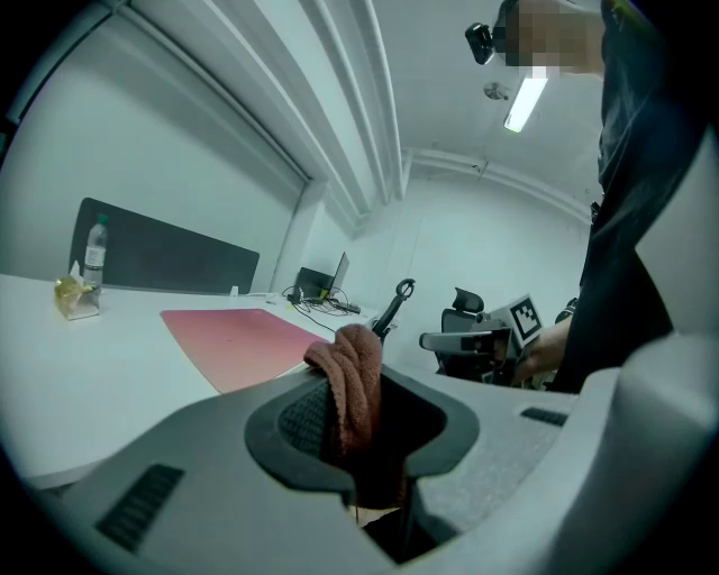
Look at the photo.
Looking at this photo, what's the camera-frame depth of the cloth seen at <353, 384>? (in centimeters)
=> 9.1 cm
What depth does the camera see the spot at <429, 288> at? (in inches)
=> 80.6 in
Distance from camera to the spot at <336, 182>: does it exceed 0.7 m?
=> yes
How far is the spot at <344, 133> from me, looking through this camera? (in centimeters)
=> 109.5 cm
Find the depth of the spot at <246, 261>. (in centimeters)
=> 77.1 cm
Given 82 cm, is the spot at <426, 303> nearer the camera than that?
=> no
